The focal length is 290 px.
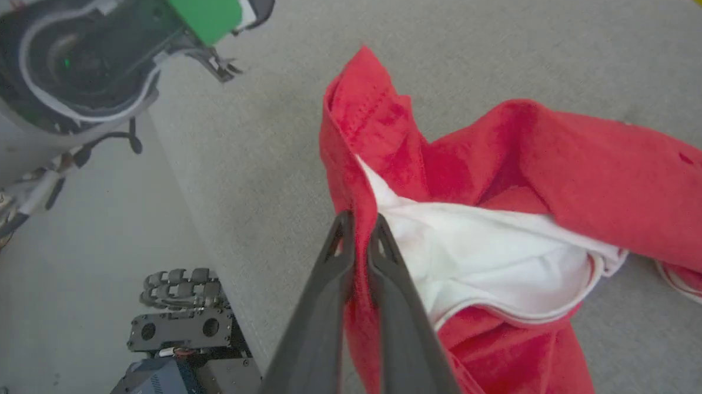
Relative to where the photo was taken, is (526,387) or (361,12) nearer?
(526,387)

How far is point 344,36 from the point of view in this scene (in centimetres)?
27.9

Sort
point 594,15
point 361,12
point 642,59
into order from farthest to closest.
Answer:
point 361,12 > point 594,15 > point 642,59

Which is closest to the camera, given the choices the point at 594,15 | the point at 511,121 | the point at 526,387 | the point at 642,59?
the point at 526,387

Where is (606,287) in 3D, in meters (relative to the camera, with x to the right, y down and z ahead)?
(0.134, 0.048, 0.150)

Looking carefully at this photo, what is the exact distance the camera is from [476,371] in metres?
0.14

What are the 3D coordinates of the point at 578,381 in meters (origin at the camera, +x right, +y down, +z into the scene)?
(0.107, 0.087, 0.133)

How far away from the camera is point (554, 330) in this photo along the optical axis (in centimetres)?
13.7

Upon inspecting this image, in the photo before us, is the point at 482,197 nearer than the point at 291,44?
Yes

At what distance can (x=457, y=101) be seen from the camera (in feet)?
0.71

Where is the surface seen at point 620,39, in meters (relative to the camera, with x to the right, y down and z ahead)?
(0.209, -0.122, 0.214)

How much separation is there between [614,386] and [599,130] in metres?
0.12

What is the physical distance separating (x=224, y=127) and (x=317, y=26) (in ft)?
0.47

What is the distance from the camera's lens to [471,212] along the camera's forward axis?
0.14 m

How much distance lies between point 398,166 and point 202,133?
8.39 inches

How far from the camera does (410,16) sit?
27.2 cm

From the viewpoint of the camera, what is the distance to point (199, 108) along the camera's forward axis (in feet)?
0.97

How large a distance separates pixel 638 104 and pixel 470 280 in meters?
0.18

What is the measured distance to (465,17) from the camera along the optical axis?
0.839ft

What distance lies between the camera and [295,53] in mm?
287

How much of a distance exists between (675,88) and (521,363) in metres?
0.21

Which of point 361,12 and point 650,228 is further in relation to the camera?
point 361,12

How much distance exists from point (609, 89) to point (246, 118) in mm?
288
